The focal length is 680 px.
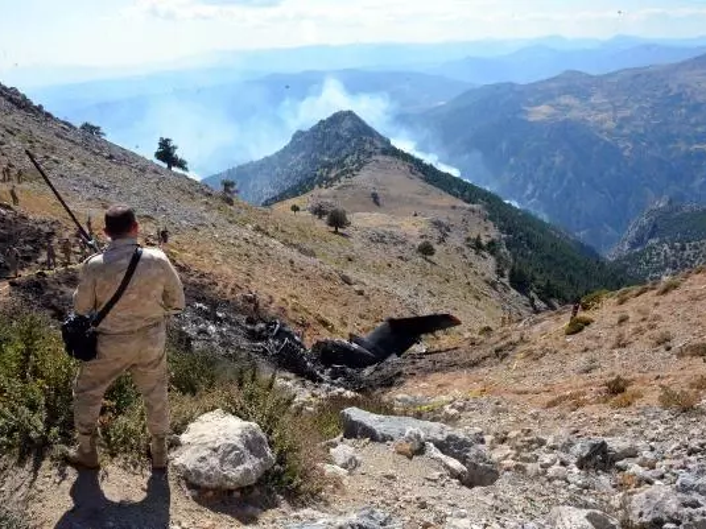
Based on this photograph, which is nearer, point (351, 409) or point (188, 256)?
point (351, 409)

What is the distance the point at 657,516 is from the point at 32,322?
7.20m

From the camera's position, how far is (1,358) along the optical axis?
7353 millimetres

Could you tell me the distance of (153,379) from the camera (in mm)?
6320

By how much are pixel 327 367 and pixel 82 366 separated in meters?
17.0

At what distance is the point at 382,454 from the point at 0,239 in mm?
18516

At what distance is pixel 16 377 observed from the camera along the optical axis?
7175 mm

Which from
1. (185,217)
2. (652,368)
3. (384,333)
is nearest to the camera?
(652,368)

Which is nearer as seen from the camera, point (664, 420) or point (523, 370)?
point (664, 420)

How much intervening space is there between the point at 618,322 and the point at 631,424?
10.8 metres

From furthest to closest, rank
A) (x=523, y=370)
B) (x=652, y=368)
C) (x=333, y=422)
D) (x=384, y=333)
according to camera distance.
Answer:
(x=384, y=333), (x=523, y=370), (x=652, y=368), (x=333, y=422)

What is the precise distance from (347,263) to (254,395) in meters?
44.0

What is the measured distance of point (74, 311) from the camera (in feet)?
19.5

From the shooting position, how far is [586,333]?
21.6 m

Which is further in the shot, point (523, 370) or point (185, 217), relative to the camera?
point (185, 217)

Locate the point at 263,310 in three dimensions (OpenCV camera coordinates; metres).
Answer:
(-3.40, 1.75, 25.93)

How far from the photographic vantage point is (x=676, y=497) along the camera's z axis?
7348mm

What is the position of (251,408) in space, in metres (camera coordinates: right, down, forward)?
(-1.17, 1.66, 7.89)

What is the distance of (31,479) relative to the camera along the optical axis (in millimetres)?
6094

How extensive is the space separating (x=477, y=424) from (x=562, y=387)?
3503 mm

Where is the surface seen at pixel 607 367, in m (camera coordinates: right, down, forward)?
(6.49, 2.63, 17.50)

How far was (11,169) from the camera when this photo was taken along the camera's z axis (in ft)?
114

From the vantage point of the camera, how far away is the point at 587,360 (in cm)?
1856
